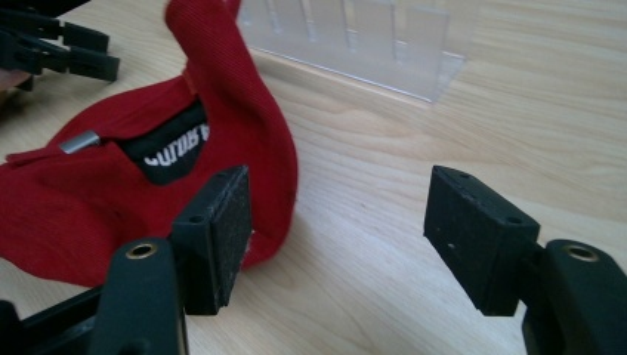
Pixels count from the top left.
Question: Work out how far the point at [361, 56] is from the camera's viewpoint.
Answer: 24.6 cm

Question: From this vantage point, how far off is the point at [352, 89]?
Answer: 26.0 cm

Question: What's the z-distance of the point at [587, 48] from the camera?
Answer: 24.9 cm

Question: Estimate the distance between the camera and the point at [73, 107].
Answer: 30.2 cm

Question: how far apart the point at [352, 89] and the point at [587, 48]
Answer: 18.5 cm

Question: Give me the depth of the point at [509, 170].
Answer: 19.3 cm

